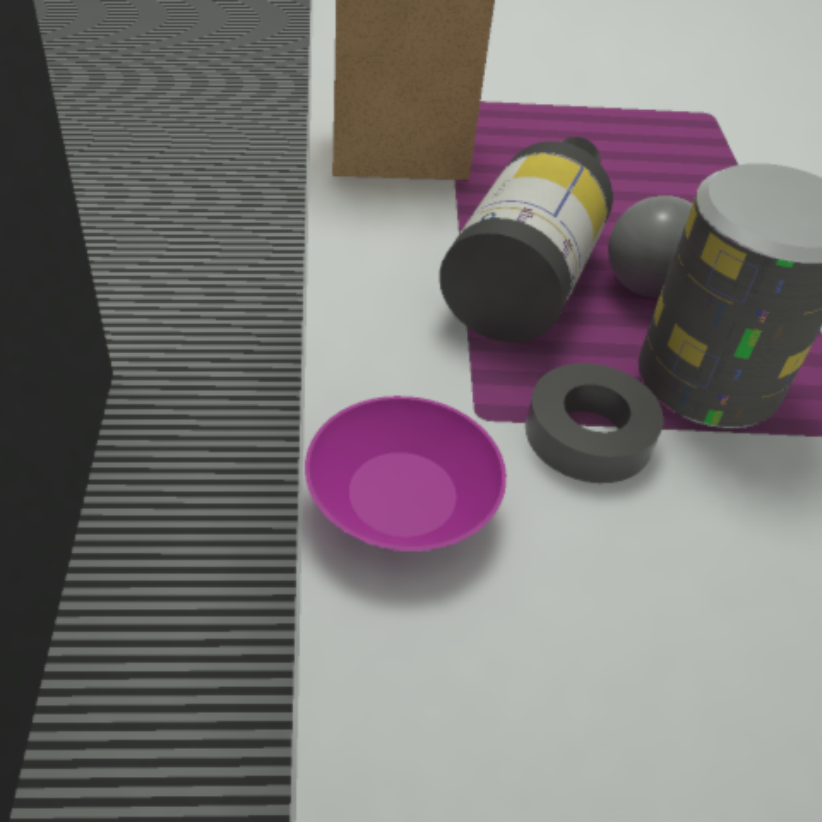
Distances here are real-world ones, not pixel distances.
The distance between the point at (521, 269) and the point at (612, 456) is 10.7 cm.
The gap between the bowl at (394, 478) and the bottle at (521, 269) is 8.1 cm.
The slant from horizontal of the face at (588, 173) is 33 deg.
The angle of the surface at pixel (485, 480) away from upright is 45 deg.
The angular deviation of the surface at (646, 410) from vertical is 90 deg.
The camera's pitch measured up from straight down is 44 deg.
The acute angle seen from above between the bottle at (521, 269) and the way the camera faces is 18 deg.
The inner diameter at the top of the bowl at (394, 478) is 8.5 cm.
